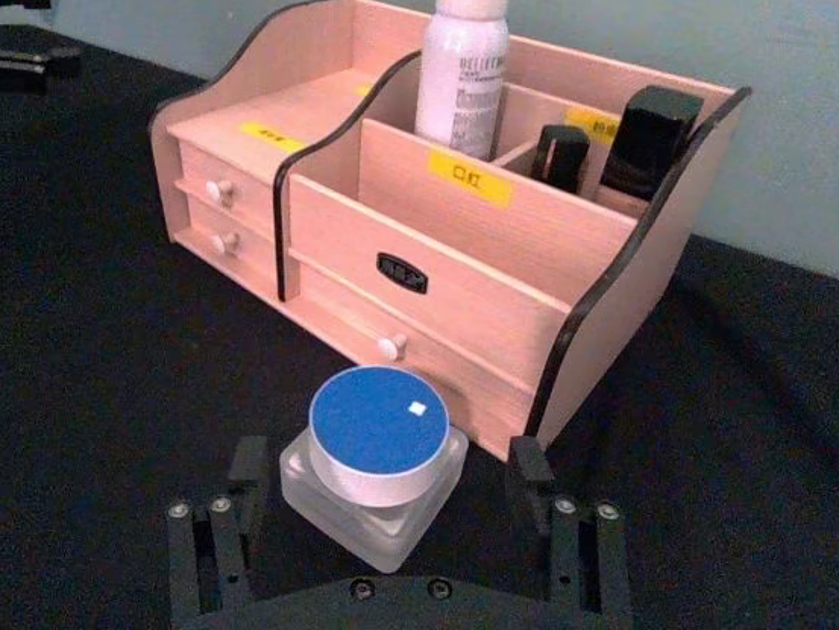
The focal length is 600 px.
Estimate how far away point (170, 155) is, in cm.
37.8
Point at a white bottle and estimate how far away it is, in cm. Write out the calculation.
Pixel: (466, 37)
Edge pixels: (423, 43), (504, 56)
Size in pixels = sqrt((504 - 423)^2 + (56 - 43)^2) = 82 px
Physical size ≈ 4.1 cm
Depth = focal length * physical size / size in pixels = 600 * 4.1 / 82 = 30.0 cm
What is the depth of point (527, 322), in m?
0.24
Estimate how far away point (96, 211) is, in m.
0.44
